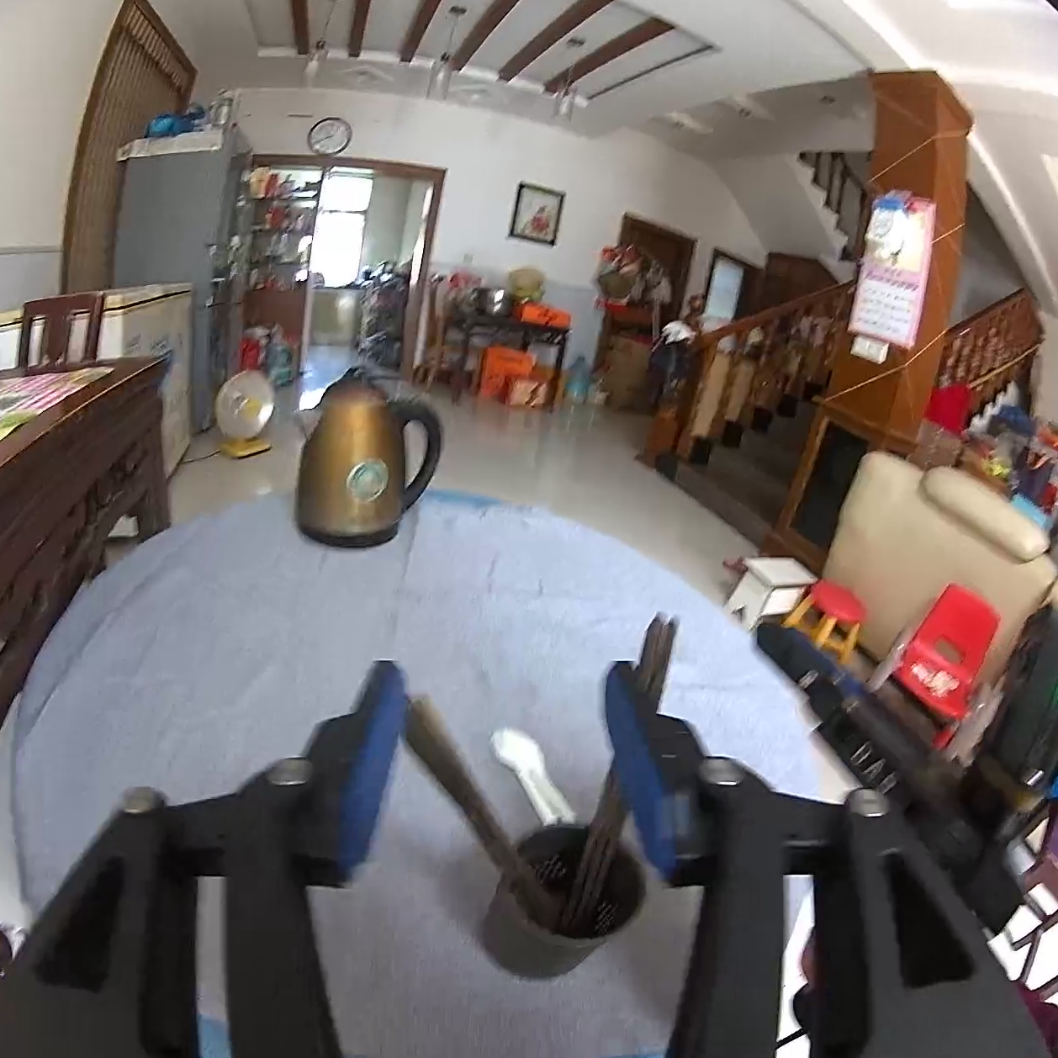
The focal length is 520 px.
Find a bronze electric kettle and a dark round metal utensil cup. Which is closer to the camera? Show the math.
Bronze electric kettle: pixel (353, 490), depth ≈ 62.9 cm
Dark round metal utensil cup: pixel (516, 942), depth ≈ 22.8 cm
Depths: 22.8 < 62.9
Closer to the camera: dark round metal utensil cup
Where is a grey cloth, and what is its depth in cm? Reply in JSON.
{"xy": [198, 664], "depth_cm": 43.2}
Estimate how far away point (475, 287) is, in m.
3.96
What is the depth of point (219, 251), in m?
2.19
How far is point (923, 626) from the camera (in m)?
1.19
